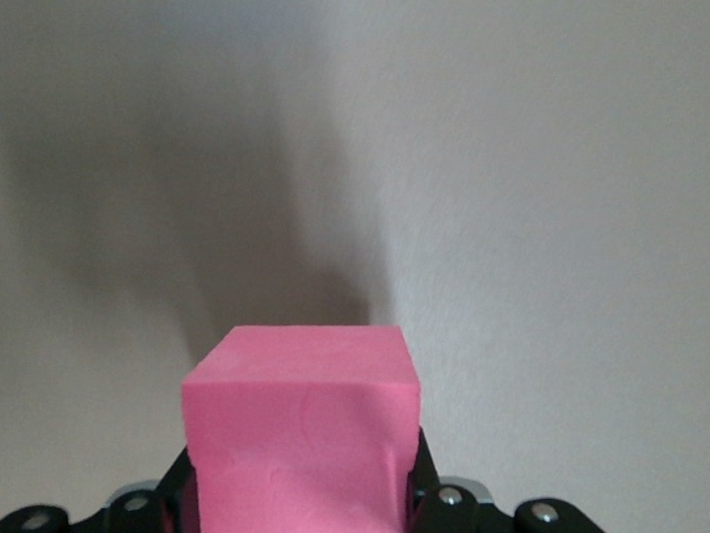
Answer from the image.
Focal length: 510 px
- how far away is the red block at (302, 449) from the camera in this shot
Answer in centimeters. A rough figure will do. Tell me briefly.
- From the viewpoint of this photo, the red block at (302, 449) is 12 cm away.
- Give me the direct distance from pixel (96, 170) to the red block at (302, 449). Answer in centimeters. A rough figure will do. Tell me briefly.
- Measured point to point, pixel (96, 170) and the red block at (302, 449) are 15 cm apart.
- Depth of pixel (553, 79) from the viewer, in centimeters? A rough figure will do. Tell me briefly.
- The camera sees pixel (553, 79) at a depth of 21 cm.
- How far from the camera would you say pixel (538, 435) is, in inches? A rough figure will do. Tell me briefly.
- Pixel (538, 435) appears at a camera distance of 9 in.
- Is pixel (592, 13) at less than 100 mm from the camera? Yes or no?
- No
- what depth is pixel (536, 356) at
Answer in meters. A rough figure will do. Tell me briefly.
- The camera is separated from pixel (536, 356) by 0.22 m.
